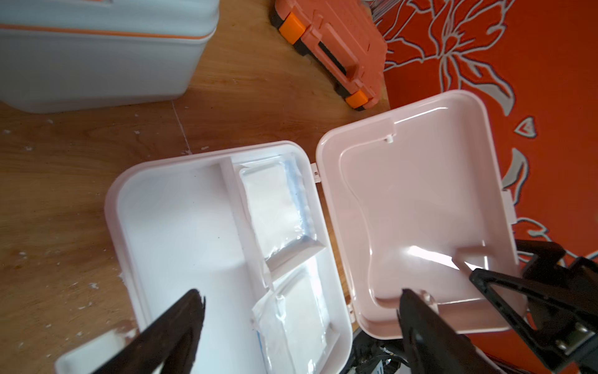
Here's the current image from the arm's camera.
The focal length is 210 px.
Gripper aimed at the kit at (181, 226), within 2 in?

no

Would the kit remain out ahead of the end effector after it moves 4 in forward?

no

